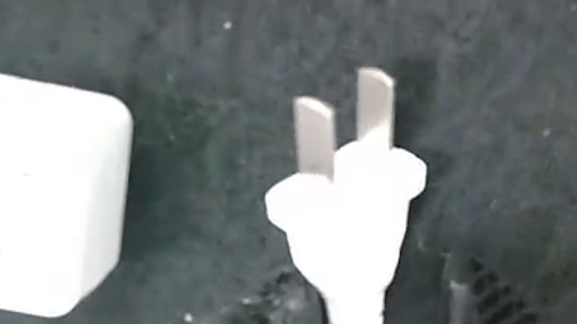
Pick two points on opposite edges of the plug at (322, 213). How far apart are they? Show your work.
Real size ~ 2.2 cm
Edge pixels: (266, 199), (404, 234)
Size in the image = sqrt((404 - 266)**2 + (234 - 199)**2) = 142 px
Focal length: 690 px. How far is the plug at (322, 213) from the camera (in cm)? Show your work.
Distance from the camera = focal length * real size / size in the image = 690 * 2.2 / 142 = 10.7 cm
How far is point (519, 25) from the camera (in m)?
0.106
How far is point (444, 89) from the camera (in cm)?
10.9
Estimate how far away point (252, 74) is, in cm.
10.8
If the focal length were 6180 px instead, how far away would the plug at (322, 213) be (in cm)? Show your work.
Distance from the camera = focal length * real size / size in the image = 6180 * 2.2 / 142 = 95.7 cm
